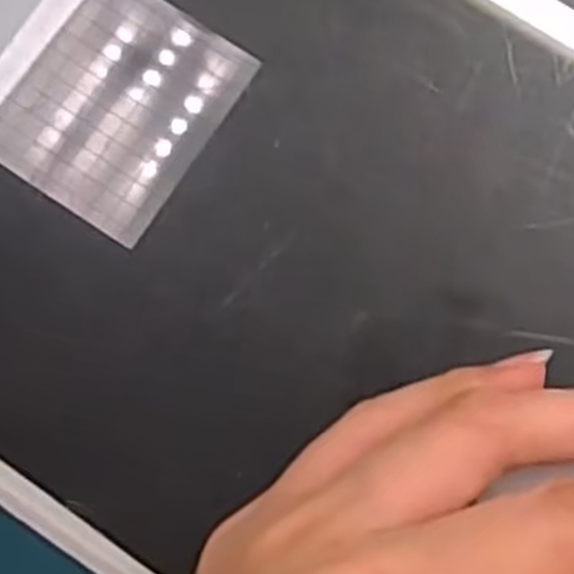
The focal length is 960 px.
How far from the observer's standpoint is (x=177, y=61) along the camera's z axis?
2.526 meters

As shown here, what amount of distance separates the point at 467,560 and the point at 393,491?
17 millimetres

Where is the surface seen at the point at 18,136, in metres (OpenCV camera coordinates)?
(-0.695, -0.398, 2.559)

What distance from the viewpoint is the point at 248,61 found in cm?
250.1

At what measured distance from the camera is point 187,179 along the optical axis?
2.544 meters

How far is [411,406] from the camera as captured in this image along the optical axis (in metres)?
0.177

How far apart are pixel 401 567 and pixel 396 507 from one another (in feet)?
0.042

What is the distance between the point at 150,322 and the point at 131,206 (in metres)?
0.323

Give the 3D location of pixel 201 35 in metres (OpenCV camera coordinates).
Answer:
(-0.223, -0.662, 2.495)

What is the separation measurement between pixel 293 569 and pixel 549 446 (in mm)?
50

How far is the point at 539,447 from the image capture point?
0.169 meters

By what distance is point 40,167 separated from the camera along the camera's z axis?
2539mm

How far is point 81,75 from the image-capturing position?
8.690ft

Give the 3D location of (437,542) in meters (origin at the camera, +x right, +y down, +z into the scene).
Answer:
(0.024, 0.040, 0.153)

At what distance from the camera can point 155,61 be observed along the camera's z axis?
99.74 inches

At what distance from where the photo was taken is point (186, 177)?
2.540 meters
